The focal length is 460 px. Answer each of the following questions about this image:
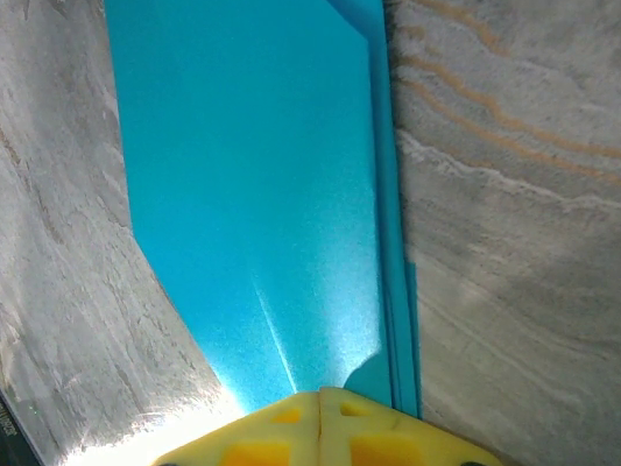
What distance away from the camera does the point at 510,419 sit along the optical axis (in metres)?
0.068

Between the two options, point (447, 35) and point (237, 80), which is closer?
point (447, 35)

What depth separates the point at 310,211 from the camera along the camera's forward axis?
0.086 m

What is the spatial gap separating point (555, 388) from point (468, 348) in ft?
0.043

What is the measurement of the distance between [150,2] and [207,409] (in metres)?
0.109

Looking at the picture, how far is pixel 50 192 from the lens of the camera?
0.633ft

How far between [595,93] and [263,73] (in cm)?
5.6

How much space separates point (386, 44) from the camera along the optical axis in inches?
2.84

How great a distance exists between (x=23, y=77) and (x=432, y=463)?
0.212 m

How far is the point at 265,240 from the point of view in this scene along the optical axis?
0.319ft

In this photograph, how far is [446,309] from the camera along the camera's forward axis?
7.3 cm

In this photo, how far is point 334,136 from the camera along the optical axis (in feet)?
0.257

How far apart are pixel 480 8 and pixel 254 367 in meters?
0.087

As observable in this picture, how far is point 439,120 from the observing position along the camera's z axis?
0.069 metres

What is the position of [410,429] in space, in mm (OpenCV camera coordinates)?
(16, 32, 73)

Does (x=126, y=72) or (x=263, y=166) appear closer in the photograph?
(x=263, y=166)

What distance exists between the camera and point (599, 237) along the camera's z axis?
0.056 meters

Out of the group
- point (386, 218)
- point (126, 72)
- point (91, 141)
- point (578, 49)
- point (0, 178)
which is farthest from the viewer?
point (0, 178)

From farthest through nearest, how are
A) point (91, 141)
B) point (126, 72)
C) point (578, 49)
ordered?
point (91, 141)
point (126, 72)
point (578, 49)

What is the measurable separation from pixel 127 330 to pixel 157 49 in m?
0.097

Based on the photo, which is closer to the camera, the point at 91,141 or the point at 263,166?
the point at 263,166

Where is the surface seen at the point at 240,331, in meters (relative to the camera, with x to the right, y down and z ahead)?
(-0.017, 0.024, 0.111)

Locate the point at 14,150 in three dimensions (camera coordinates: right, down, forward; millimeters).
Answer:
(-141, -39, 218)
